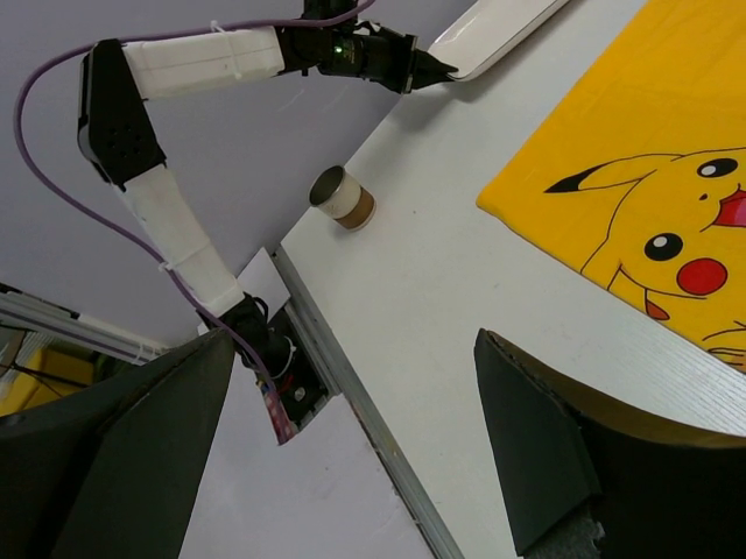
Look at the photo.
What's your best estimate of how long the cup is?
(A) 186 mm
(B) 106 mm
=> (B) 106 mm
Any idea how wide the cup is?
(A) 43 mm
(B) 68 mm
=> (B) 68 mm
